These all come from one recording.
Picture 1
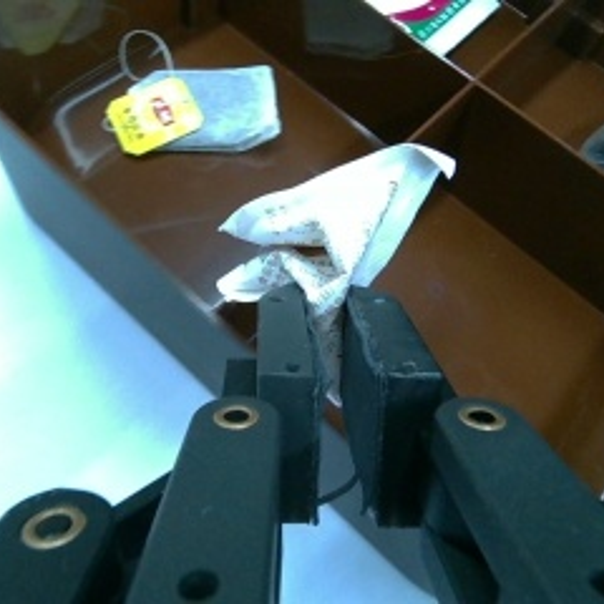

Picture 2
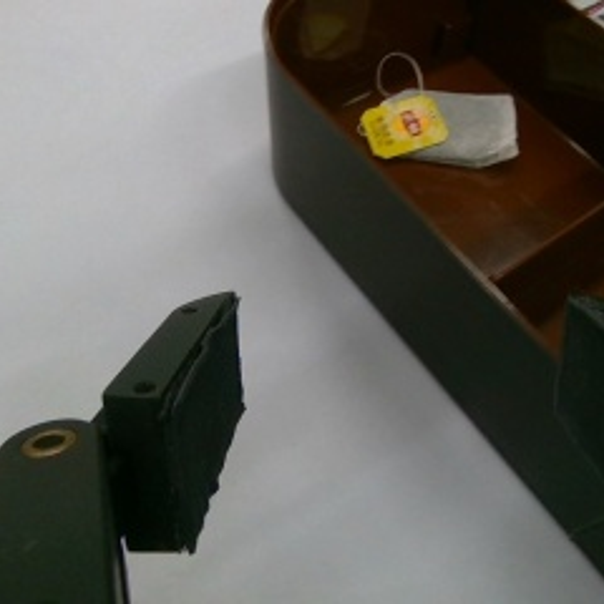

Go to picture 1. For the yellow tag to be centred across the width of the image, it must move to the right.
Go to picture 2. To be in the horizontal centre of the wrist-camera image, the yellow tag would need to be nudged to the left.
